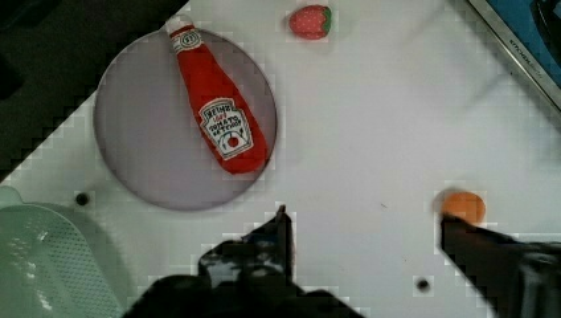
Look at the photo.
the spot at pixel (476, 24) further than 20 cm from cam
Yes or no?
yes

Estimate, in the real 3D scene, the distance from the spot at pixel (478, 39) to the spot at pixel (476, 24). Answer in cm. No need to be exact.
Close to 2 cm.

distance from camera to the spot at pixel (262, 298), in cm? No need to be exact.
The depth is 10 cm.

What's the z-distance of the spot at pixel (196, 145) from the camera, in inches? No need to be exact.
About 22 in from the camera.

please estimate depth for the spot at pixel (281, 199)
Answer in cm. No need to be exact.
56 cm.

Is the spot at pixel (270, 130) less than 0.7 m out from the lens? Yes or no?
yes

